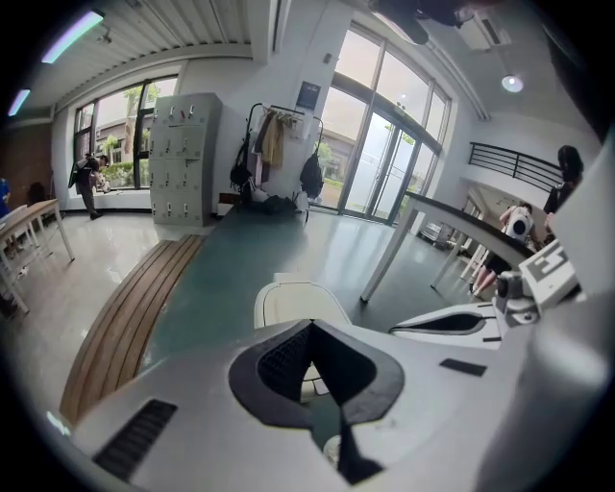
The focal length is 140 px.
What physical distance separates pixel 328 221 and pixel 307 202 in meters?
0.543

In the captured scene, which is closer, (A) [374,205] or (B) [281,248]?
(B) [281,248]

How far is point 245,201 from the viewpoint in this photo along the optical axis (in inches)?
74.39

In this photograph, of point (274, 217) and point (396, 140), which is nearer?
point (274, 217)

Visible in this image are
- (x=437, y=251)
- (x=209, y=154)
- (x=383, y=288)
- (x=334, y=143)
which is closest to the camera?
(x=383, y=288)

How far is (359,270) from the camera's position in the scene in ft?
4.297

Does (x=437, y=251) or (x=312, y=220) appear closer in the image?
(x=312, y=220)

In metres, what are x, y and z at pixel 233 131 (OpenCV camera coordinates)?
(-1.114, -1.669, 1.638)

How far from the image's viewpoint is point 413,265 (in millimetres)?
1706

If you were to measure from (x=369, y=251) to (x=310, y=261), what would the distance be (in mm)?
910

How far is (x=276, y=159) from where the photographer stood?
187.0cm

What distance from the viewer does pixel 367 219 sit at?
10.756 ft

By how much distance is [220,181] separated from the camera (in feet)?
6.390

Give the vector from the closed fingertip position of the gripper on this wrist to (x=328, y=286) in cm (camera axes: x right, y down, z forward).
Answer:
(12.6, 24.5, 90.7)

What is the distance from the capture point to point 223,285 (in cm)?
77.0

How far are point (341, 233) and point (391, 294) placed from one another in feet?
3.784

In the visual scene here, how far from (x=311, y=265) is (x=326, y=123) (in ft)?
8.044

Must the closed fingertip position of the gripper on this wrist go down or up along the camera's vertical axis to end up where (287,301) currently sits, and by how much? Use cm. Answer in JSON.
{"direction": "down", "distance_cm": 8.0}

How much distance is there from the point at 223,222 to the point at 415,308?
6.766 feet

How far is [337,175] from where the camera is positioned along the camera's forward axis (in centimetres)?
264.1

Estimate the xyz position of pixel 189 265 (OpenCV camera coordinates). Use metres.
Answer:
(-0.818, 0.138, 0.821)

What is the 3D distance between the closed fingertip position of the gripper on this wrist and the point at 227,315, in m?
0.720

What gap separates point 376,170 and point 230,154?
2778mm

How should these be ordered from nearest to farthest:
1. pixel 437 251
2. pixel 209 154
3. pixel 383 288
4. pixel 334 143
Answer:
pixel 383 288, pixel 209 154, pixel 334 143, pixel 437 251

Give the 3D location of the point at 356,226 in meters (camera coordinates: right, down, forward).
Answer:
(0.860, -0.358, 2.603)

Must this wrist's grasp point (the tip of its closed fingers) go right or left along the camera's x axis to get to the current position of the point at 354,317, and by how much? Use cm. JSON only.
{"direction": "right", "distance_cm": 26.3}

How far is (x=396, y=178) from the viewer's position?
2889mm
